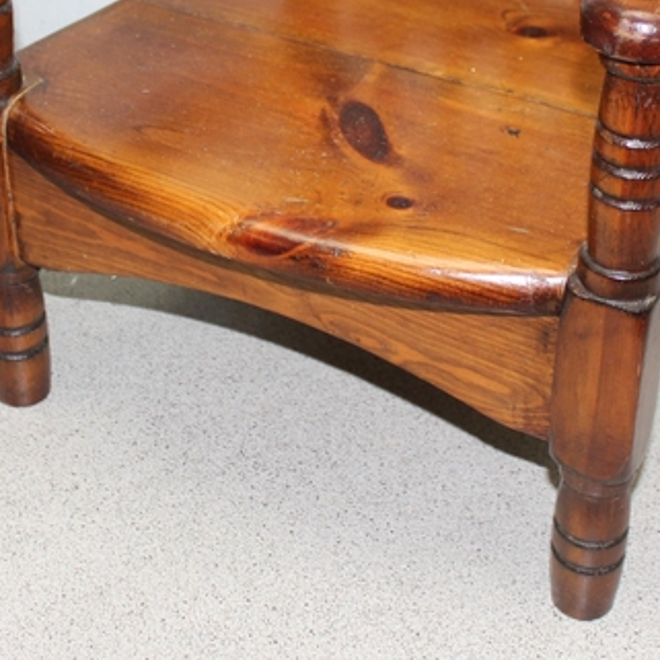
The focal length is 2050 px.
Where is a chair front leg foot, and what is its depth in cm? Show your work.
Position in the image: (589, 545)
Endpoints: (582, 619), (593, 484)
Apparent size = sqrt((593 - 582)**2 + (619 - 484)**2) = 135 px
Real size ~ 10.1 cm
Depth = focal length * real size / apparent size = 2050 * 10.1 / 135 = 153.4 cm
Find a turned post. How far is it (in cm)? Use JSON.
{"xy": [619, 274], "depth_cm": 136.3}
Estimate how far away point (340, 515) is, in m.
1.664
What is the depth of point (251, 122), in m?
1.522
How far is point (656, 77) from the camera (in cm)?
128.8
